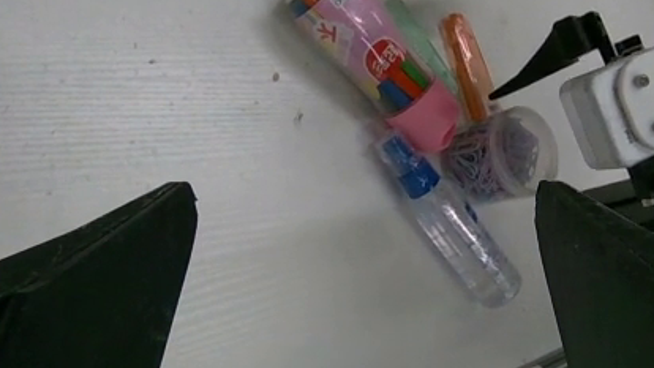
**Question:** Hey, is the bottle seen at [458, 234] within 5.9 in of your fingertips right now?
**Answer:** No.

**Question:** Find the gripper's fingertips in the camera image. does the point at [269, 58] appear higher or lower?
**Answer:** Higher.

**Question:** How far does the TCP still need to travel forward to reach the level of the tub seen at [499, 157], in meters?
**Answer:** 0.148 m.

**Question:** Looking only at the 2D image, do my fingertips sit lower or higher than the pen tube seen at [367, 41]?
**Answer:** Lower.

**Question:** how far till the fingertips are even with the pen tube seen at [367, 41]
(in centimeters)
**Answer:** 18.1 cm.

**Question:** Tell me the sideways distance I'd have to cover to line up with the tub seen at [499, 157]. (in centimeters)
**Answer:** 7.8 cm right.

